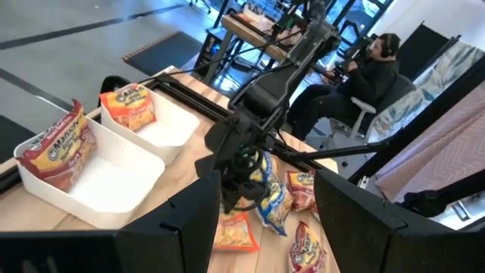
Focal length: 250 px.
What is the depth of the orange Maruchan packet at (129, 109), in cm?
56.4
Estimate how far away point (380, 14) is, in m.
3.294
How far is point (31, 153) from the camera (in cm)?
33.5
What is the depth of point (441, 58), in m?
2.443
